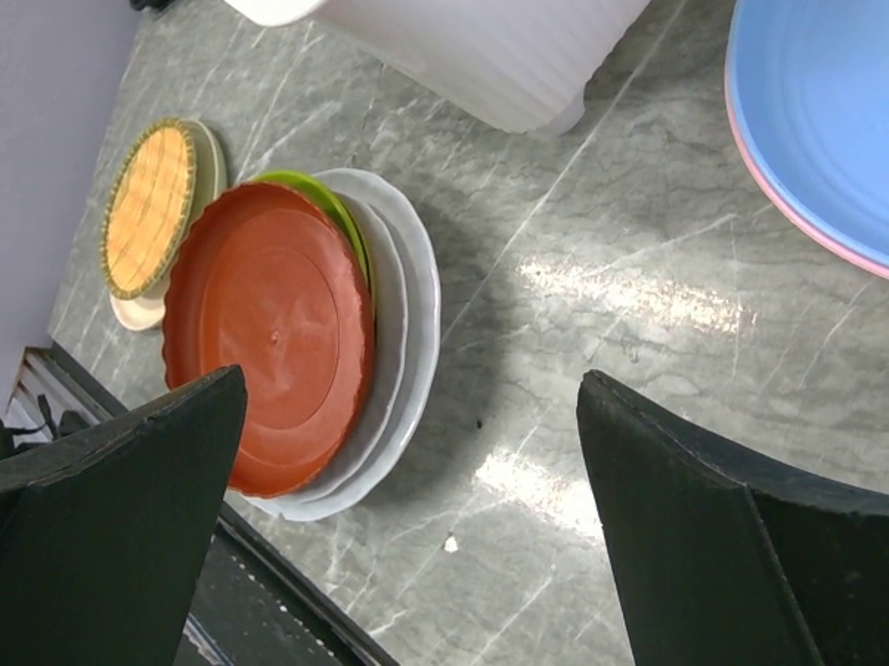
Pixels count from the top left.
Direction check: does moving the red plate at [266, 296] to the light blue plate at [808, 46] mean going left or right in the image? right
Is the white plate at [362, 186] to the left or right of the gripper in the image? left
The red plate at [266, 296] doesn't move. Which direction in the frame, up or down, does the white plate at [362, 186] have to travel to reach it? down
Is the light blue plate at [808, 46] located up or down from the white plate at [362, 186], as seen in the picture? up
